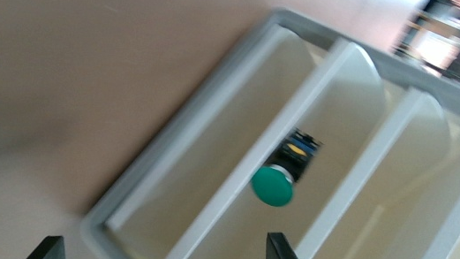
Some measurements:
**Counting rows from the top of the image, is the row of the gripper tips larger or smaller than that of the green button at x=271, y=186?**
The row number is larger for the gripper tips.

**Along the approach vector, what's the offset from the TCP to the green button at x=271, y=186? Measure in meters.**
0.129 m ahead.

